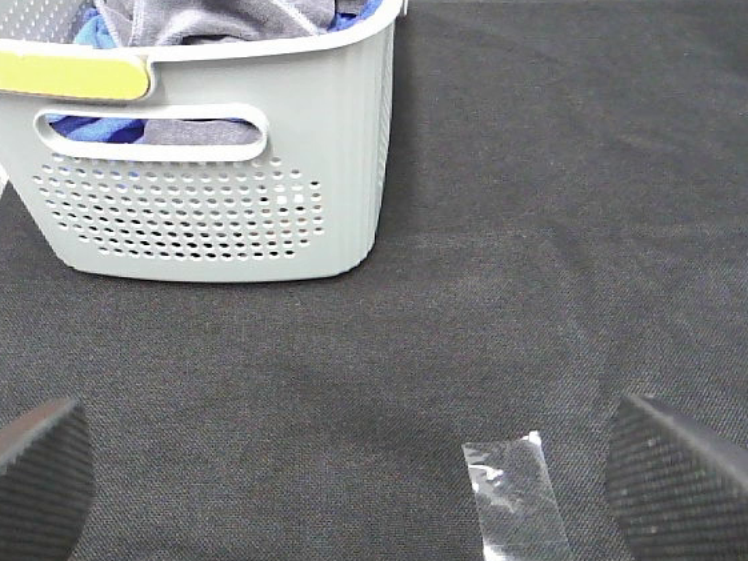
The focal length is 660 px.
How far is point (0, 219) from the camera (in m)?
0.500
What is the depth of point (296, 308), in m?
0.442
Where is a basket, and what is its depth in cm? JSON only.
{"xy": [206, 181], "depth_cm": 37.0}
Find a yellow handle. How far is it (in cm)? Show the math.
Location: (42, 68)
Edges: (36, 94), (41, 42)
Apparent span = sqrt((41 - 36)^2 + (94 - 42)^2) = 52 px
Physical span ≈ 2.5 cm
Depth = focal length * physical span / apparent span = 660 * 2.5 / 52 = 31.7 cm
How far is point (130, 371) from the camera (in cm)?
41.4
